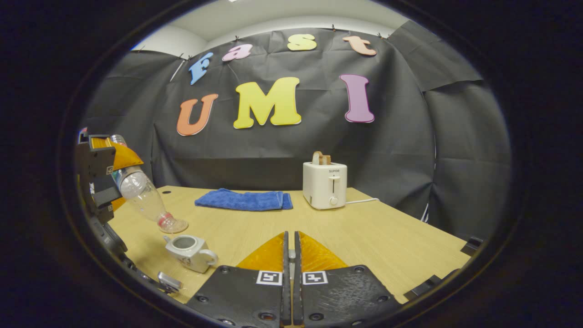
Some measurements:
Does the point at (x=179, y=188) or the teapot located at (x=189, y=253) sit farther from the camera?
The point at (x=179, y=188) is the farther one.
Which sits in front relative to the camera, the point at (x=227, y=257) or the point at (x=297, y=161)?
That's the point at (x=227, y=257).
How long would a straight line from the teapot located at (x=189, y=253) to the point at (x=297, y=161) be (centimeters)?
They're about 64.0 centimeters apart.
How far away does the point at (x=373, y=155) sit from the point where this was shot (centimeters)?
66.0 centimeters, roughly.
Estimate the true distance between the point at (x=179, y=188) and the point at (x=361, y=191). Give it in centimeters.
Approximately 107.1 centimeters.
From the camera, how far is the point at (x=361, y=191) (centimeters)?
Its depth is about 72.6 centimeters.
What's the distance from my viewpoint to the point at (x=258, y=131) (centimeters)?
I'd say 72.4 centimeters.
